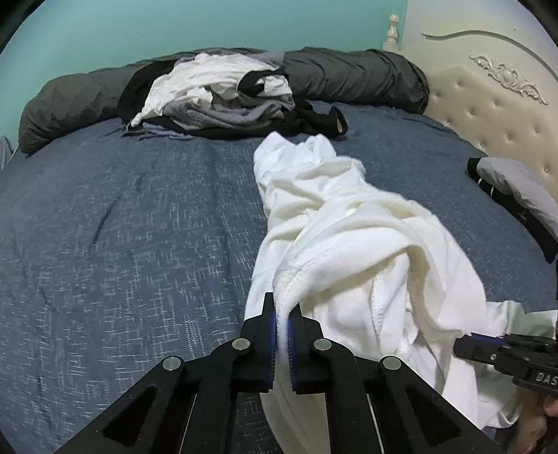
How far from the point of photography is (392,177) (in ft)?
1.190

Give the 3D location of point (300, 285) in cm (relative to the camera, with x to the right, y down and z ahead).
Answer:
(1.0, 2.8, 10.7)

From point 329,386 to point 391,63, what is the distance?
1.087 meters

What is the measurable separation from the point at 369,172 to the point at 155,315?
36.9cm

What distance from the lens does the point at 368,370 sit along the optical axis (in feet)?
0.209

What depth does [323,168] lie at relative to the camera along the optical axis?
205 millimetres

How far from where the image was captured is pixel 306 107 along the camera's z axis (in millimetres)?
591

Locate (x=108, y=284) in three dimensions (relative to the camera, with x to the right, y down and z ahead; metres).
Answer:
(-0.155, 0.050, 0.157)

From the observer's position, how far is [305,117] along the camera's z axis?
0.471 metres

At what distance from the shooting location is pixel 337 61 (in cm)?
71.2

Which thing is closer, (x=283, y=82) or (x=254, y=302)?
(x=254, y=302)

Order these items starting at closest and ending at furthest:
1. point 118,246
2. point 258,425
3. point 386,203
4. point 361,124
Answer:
point 258,425
point 386,203
point 118,246
point 361,124

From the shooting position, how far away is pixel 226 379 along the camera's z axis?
58mm

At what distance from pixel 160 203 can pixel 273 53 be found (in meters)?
0.653

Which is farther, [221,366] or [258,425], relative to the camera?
[258,425]

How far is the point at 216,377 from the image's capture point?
5.8 cm

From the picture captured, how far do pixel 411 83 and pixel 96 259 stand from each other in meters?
1.116

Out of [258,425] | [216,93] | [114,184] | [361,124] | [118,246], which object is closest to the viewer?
[258,425]

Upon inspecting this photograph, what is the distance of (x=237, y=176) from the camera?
306mm

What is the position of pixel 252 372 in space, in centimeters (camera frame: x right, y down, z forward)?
(-0.9, 4.9, 6.4)

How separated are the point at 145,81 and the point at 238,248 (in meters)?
0.632

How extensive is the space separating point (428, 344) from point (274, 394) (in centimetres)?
12.1

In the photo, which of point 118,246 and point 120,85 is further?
point 120,85
